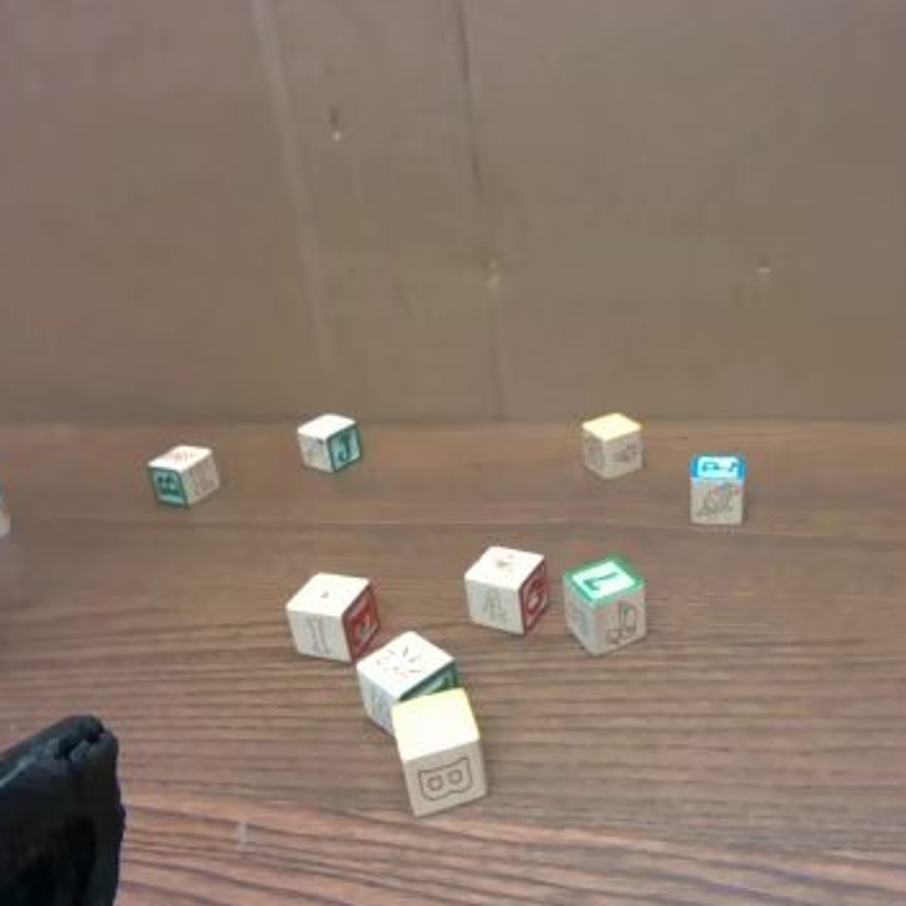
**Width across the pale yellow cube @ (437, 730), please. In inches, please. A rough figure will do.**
1 in

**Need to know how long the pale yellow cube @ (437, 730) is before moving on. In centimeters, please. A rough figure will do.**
4 cm

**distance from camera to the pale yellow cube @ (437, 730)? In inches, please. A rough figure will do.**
12 in

